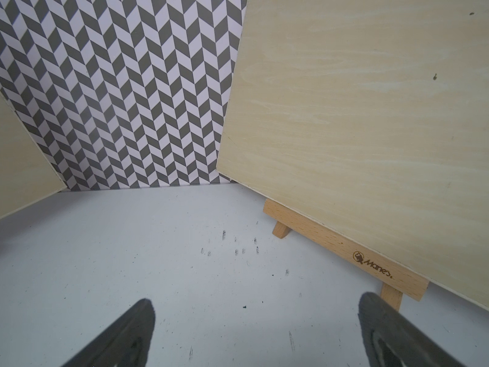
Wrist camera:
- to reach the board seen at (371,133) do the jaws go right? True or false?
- True.
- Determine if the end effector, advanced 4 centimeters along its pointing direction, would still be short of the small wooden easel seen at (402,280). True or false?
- True.
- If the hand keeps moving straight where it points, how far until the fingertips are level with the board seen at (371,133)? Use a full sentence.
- Projected onto the approach axis, the distance from the fingertips to the board seen at (371,133) comes to 15.4 centimeters.
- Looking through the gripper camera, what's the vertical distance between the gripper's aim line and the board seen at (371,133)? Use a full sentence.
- On the wrist cam picture, the board seen at (371,133) is away from where the fingers aim, vertically, by 4.1 centimeters up.
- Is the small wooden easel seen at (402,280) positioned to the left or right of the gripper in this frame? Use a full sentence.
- To bring the tool in line with the small wooden easel seen at (402,280), nudge it right.
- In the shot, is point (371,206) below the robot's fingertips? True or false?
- False.
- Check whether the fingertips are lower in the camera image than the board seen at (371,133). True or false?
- True.
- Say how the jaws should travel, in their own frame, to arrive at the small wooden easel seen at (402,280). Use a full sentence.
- In the end effector's own frame, reaching the small wooden easel seen at (402,280) takes a move of 15.8 centimeters right, 7.8 centimeters down and 8.3 centimeters forward.
